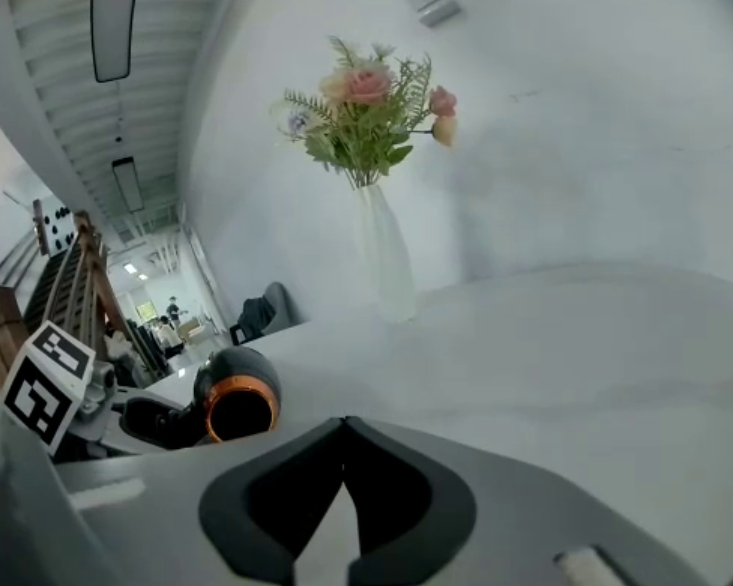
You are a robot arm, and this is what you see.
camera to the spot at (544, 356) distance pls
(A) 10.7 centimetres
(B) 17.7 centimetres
B

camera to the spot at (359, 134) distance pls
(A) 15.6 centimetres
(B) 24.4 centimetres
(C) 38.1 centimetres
B

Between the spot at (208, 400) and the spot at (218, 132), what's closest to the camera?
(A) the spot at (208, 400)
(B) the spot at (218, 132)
A

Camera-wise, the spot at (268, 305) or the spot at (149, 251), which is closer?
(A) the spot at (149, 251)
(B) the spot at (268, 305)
B

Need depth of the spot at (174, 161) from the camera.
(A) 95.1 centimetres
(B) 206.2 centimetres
B

